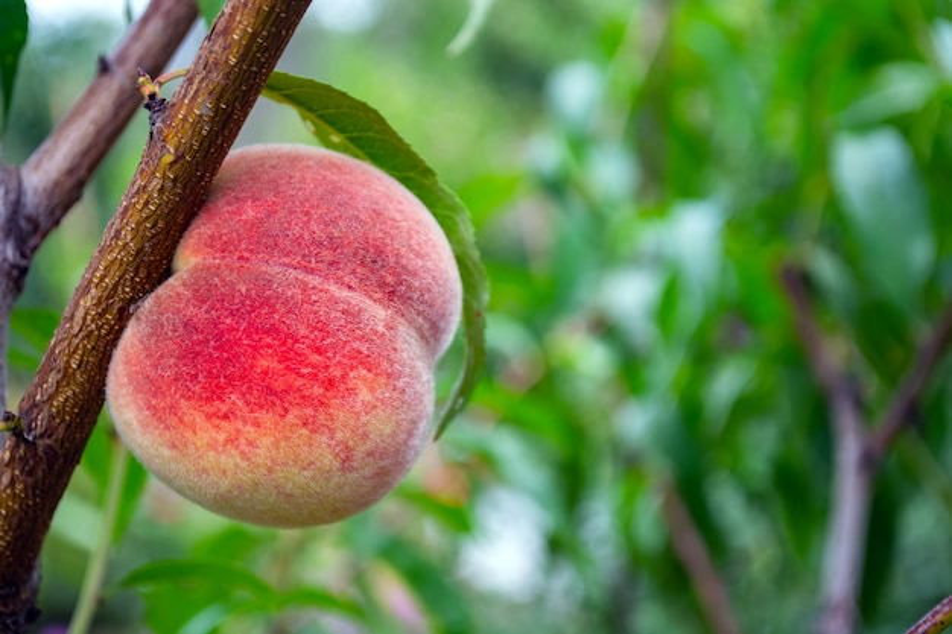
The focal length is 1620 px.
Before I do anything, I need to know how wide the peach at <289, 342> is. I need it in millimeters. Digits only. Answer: 69
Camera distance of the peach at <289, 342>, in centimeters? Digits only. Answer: 29.2
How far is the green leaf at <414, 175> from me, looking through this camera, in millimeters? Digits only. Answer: 328
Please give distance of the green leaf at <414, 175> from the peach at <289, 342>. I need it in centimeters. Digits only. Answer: 5.3
